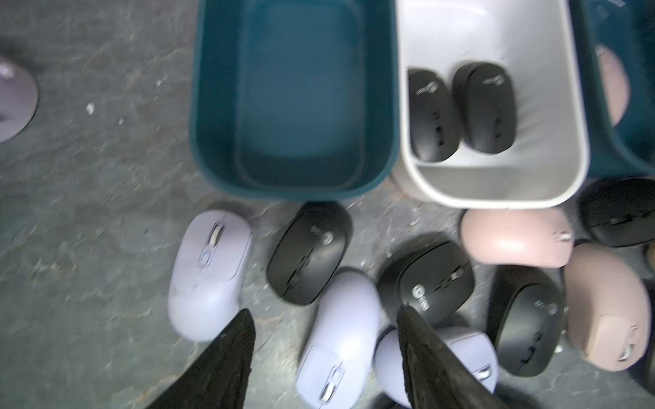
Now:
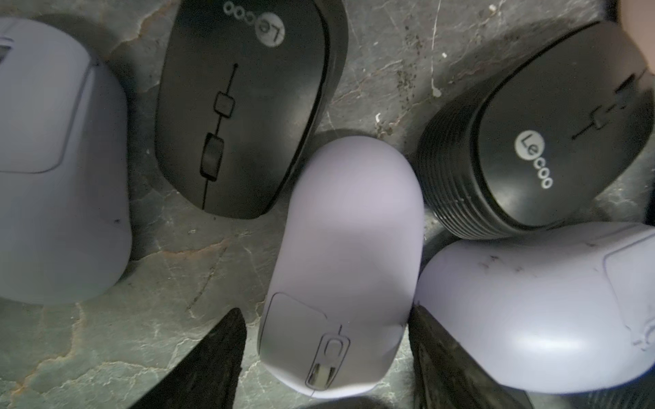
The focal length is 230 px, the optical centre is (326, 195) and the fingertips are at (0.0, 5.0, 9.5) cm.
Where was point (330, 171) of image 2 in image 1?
[342, 290]
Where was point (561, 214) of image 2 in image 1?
[433, 321]
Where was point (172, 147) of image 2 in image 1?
[277, 272]
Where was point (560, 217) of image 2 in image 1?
[434, 322]
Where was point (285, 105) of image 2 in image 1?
[327, 263]
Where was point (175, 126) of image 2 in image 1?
[281, 265]
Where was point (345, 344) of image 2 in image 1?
[342, 372]
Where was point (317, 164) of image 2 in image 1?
[336, 285]
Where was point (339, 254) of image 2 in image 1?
[343, 328]
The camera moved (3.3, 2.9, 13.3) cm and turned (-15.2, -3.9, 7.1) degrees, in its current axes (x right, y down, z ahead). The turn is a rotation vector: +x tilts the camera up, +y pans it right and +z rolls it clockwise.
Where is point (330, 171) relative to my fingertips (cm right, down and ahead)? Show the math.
Match in image 1: (342, 290)
Lens distortion: small, but non-square pixels can throw off triangulation
Depth ~ 8.7 cm
Right of the camera = (x - centre x) * depth / focal length = (330 - 326) * 8.7 / 230 = 0.2 cm
Down from the camera = (y - centre y) * depth / focal length = (171 - 195) * 8.7 / 230 = -0.9 cm
Offset = (right, down, depth) - fingertips = (0.2, -0.9, 8.7) - (0.0, 5.0, 9.5) = (0.2, -5.9, -0.8) cm
Between the fingers? no
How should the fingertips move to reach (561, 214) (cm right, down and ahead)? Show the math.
Match in image 1: (433, 321)
Lens distortion: small
With the camera's turn undone = (433, 321) rotated by (15.2, 3.9, -7.1) degrees = (452, 240)
Disparity in x = 452 - 561 = -109 px
Pixels from centre = 452 - 326 = 126 px
Depth = (focal length * move right - pixels from centre * move ahead) / disparity = (230 * 3.3 - 126 * 13.3) / (-109) = (759 - 1675.8) / (-109) = -916.8 / (-109) = 8.4 cm
Right of the camera = (x - centre x) * depth / focal length = (561 - 326) * 8.4 / 230 = 8.6 cm
Down from the camera = (y - centre y) * depth / focal length = (214 - 195) * 8.4 / 230 = 0.7 cm
Offset = (right, down, depth) - fingertips = (8.6, 0.7, 8.4) - (0.0, 5.0, 9.5) = (8.6, -4.3, -1.1) cm
Between the fingers? no
